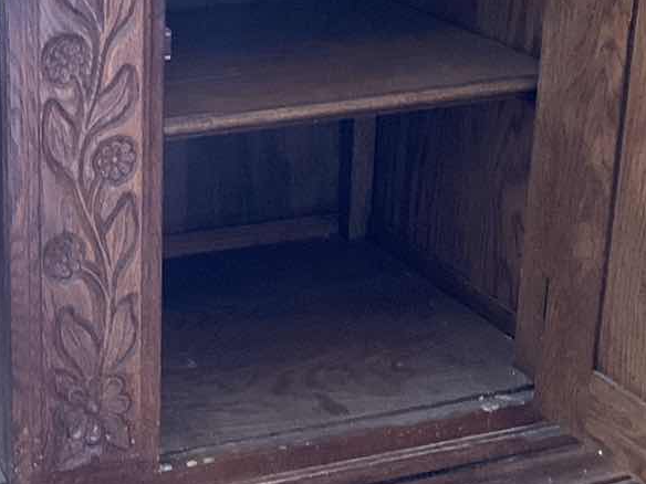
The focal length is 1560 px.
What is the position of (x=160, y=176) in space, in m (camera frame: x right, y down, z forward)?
(-0.11, -0.05, 1.11)

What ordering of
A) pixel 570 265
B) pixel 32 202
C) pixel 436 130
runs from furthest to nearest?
pixel 436 130 → pixel 570 265 → pixel 32 202

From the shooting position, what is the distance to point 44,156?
1.05 meters

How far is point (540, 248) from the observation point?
4.29 feet

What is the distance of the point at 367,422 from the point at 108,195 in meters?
0.32

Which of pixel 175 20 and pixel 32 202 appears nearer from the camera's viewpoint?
pixel 32 202

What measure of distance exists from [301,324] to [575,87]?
353 millimetres

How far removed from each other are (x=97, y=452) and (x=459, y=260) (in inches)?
19.3

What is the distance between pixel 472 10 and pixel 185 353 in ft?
1.31

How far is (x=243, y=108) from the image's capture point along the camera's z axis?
1.18 m

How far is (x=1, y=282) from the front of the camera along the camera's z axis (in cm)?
109

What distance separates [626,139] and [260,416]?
0.35 m

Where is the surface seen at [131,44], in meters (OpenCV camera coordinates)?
(-0.13, -0.13, 1.05)

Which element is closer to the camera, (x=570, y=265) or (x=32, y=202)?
(x=32, y=202)

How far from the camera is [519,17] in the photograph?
137 centimetres

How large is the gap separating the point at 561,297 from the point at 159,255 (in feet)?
1.11

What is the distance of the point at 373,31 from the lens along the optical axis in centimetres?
141

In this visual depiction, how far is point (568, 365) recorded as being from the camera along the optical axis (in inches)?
50.9

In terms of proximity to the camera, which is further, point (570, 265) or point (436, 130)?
point (436, 130)

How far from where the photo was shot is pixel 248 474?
123 cm

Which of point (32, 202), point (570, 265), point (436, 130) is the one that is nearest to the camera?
point (32, 202)

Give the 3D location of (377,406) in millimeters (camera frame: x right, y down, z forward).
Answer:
(42, 133, 1312)

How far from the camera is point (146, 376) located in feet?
3.80
